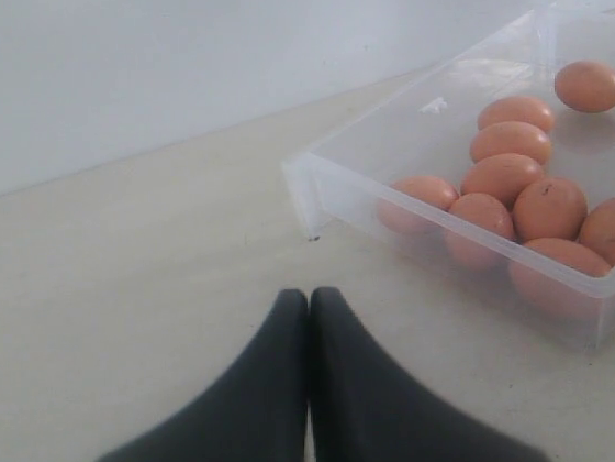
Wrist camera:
1. So how far away from us is the spot at pixel (459,153) in this picture (centimetres)? Digits only.
41.5
2. need distance the spot at pixel (81,287) to the spot at pixel (327,316)
(in centimetres) Digits only.
34.3
3. Which is nearer in depth, the spot at pixel (81,287) or the spot at pixel (44,99)?
spot at pixel (81,287)
4. Tell me which of the spot at pixel (275,418) and the spot at pixel (127,3) is more distant from the lens.
spot at pixel (127,3)
5. How far away does the spot at pixel (327,316) sit from the point where this was shot (centimetres)? Digits only.
10.4
6. If you measured straight from the spot at pixel (44,99) to the spot at pixel (459,153) with a ruler, what would you get (centimetres)? Digits only.
37.0
